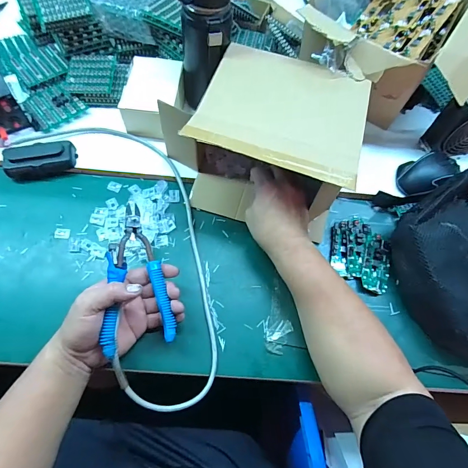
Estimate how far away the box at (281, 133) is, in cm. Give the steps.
Edge pixels: (158, 106), (359, 161)
Actual size ≈ 32.2 cm
Size in the image = √((359 − 158)² + (161 − 106)²) = 208 px
Focal length ≈ 330 px
Depth = focal length × actual size ÷ size in the image = 330 × 32.2 ÷ 208 = 51.1 cm
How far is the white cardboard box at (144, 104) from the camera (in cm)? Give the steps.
Edge pixels: (151, 57), (152, 138)
Actual size ≈ 14.1 cm
Size in the image = √((152 − 151)² + (138 − 57)²) = 81 px
Depth = focal length × actual size ÷ size in the image = 330 × 14.1 ÷ 81 = 57.4 cm
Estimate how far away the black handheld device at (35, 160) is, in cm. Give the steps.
Edge pixels: (2, 167), (77, 154)
Actual size ≈ 12.4 cm
Size in the image = √((77 − 2)² + (167 − 154)²) = 76 px
Depth = focal length × actual size ÷ size in the image = 330 × 12.4 ÷ 76 = 53.8 cm
